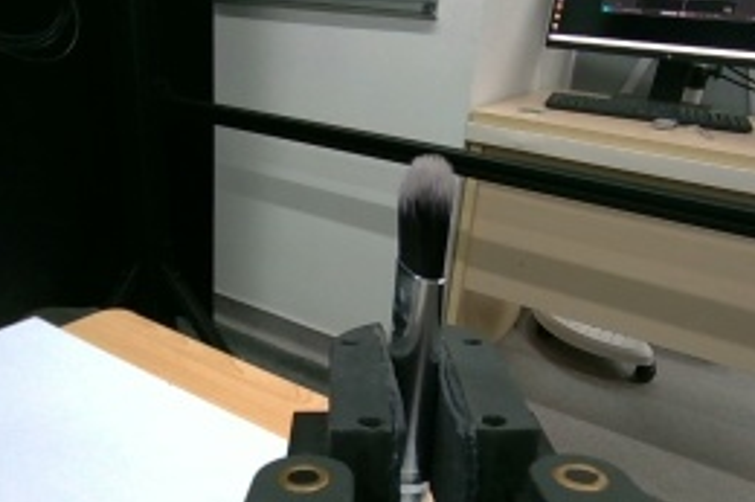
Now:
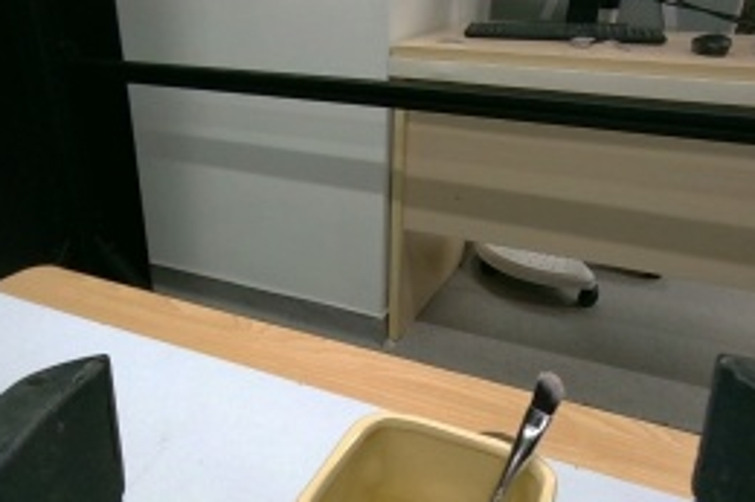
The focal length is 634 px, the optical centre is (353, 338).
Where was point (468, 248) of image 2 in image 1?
[525, 310]
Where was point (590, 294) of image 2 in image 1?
[647, 371]
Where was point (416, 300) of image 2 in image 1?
hidden
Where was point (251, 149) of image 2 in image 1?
[322, 194]
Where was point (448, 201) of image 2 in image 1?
[511, 266]
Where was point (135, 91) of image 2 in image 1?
[220, 131]
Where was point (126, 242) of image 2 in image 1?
[192, 271]
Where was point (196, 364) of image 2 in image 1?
[256, 438]
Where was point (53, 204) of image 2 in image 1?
[128, 228]
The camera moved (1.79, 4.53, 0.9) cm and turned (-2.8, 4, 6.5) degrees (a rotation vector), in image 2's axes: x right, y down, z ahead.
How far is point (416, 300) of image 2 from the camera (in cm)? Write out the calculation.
Same point in image 1: hidden, so can't triangulate
Depth ≈ 179.6 cm
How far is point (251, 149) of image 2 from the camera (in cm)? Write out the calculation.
Same point in image 1: (322, 194)
Lens distortion: small
Corrected for the turn = (322, 194) rotated by (2.8, -4, -6.5) degrees = (259, 167)
Disparity in y = 167 - 149 = 18 px
Pixels from centre = 167 - 338 = -171 px
Depth = (focal length × move down - pixels from centre × move ahead) / disparity = (634 × 4.53 - (-171) × 0.9) / 18 = (2872.02 - (-153.9)) / 18 = 3025.92 / 18 = 168.1 cm
